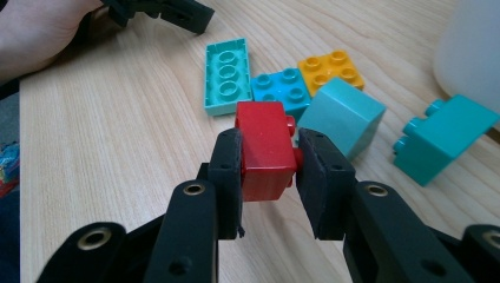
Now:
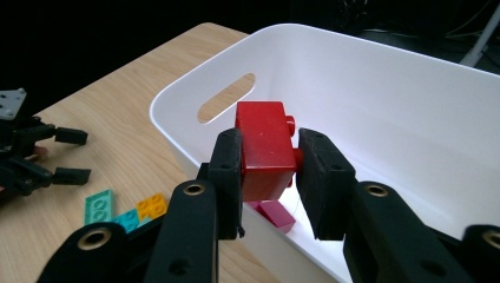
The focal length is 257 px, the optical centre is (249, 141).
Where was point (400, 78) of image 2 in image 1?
out of view
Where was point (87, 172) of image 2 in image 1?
[209, 13]
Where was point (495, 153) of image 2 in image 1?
out of view
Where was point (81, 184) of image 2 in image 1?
[197, 33]
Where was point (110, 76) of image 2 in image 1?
out of view
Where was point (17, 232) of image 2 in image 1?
[109, 80]
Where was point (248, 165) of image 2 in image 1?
moved
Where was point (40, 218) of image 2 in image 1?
[139, 68]
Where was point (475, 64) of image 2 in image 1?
out of view
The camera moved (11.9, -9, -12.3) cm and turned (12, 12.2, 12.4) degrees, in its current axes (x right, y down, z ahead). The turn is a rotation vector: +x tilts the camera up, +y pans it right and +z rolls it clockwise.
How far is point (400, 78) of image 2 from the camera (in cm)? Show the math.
Match in image 1: out of view, so can't triangulate
Depth ≈ 22.1 cm
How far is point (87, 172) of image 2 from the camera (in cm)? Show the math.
Match in image 1: (209, 13)
Lens distortion: small
Without the rotation = (209, 13) rotated by (-12, -12.2, -12.4) degrees = (134, 85)
Shift in y = 85 - 172 = -87 px
Pixels from centre = 85 - 141 = -56 px
Depth = (focal length · move down - pixels from centre · move ahead) / shift = (257 · (-9) - (-56) · (-12.3)) / (-87) = (-2313 - 688.8) / (-87) = -3001.8 / (-87) = 34.5 cm
